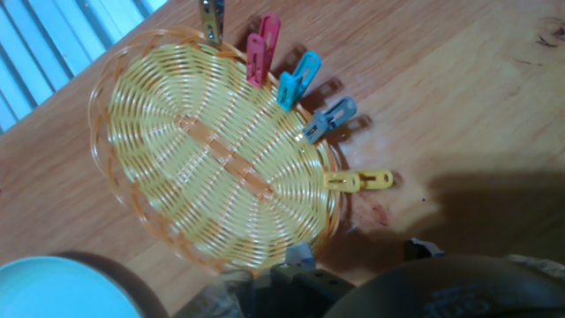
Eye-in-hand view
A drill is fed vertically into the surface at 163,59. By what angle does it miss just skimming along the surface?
44°.
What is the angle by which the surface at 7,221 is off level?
0°.
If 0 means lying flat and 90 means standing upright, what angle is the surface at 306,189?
19°.
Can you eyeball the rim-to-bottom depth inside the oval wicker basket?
3cm.
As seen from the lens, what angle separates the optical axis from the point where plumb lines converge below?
11°.
